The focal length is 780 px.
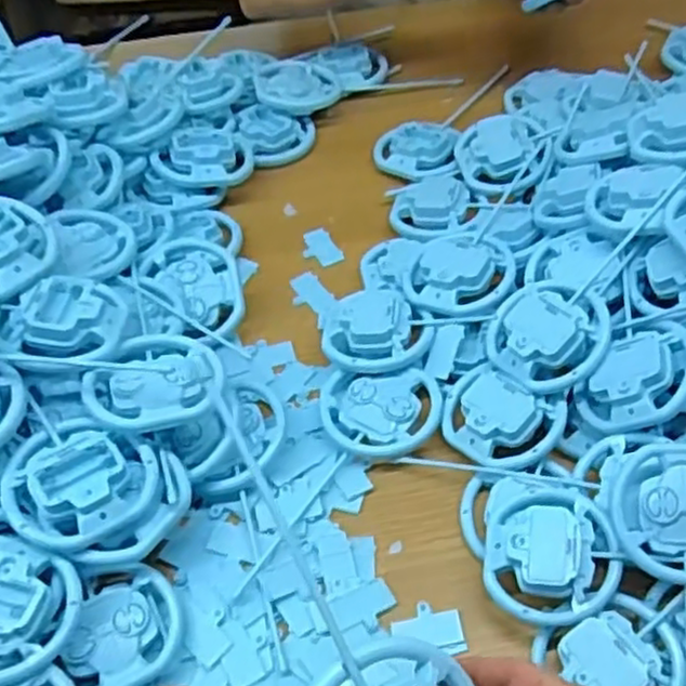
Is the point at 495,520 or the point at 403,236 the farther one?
the point at 403,236

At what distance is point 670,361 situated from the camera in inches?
23.61

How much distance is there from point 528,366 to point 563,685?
1.082 feet

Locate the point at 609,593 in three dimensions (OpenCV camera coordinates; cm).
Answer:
(19.4, 18.2, 53.3)

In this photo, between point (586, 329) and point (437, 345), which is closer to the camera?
point (586, 329)

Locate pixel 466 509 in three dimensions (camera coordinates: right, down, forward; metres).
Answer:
(0.102, 0.136, 0.618)

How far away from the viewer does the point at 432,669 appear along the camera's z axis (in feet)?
1.171

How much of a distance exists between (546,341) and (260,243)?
1.183ft

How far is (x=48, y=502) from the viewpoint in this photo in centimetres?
56.3

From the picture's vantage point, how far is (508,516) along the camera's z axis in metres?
0.583

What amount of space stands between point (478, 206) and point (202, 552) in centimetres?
46.2

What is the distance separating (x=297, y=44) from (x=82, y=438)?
0.905 metres

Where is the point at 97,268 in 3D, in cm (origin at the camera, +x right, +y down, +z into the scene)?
(-22.1, -6.5, 74.7)

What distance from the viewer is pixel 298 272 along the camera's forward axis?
0.834m

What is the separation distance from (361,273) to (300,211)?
0.131 m

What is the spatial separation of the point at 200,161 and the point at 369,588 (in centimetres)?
50.5

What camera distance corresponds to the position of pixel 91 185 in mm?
838

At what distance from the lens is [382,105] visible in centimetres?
103.0

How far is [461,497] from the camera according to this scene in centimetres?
62.7

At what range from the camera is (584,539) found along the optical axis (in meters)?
0.545

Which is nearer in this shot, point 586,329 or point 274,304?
point 586,329

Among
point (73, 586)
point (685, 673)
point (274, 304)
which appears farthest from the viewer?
point (274, 304)

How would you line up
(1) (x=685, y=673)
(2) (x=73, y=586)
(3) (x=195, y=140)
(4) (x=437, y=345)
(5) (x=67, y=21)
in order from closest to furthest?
(1) (x=685, y=673)
(2) (x=73, y=586)
(4) (x=437, y=345)
(3) (x=195, y=140)
(5) (x=67, y=21)
